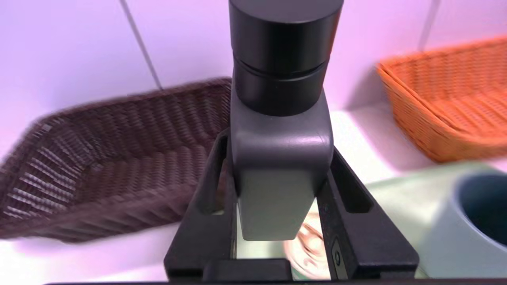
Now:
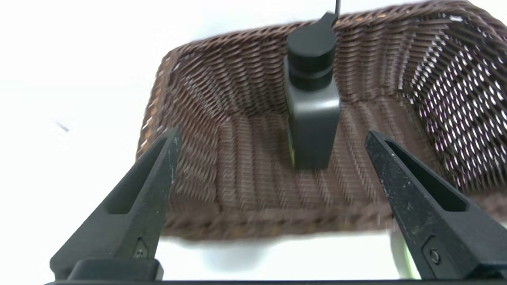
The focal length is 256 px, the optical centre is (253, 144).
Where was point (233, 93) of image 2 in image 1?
[101, 146]
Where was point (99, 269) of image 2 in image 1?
on the gripper
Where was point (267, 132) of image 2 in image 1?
[128, 173]
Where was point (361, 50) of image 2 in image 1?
[183, 110]
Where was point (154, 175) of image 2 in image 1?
on the gripper
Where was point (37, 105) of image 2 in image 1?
out of view
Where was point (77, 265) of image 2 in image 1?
on the gripper
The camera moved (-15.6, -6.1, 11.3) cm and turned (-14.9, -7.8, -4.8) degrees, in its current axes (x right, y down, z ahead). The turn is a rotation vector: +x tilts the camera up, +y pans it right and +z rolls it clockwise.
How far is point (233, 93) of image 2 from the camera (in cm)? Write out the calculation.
Same point in image 1: (101, 146)
Lens distortion: small
Corrected for the turn = (101, 146) rotated by (14.9, 7.8, 4.8) degrees = (143, 69)
Disparity in x = 143 − 233 = -90 px
Pixels from centre = 143 − 253 = -110 px
Depth = (focal length × move right − pixels from centre × move ahead) / disparity = (256 × (-15.6) − (-110) × 11.3) / (-90) = (-3993.6 − (-1243)) / (-90) = -2750.6 / (-90) = 30.6 cm
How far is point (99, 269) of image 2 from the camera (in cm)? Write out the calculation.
Same point in image 1: it moves with the camera, so can't triangulate
Depth ≈ 5.7 cm
